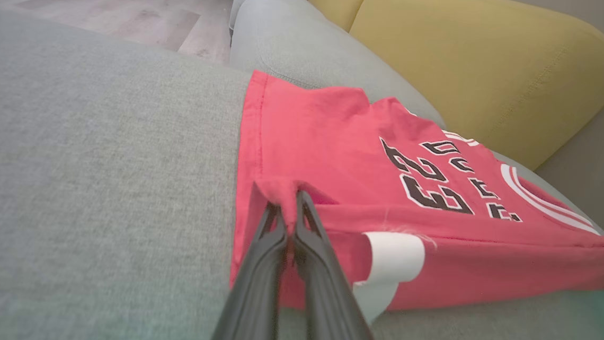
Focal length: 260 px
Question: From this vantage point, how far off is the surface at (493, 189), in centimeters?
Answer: 29.0 centimeters

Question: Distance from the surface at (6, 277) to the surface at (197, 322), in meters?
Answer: 0.075 meters

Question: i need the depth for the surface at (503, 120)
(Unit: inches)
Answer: 26.7 inches

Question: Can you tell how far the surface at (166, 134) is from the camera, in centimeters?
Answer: 17.6 centimeters

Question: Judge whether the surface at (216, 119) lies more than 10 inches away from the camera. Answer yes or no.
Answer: no

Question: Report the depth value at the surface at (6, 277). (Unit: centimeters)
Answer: 8.7 centimeters

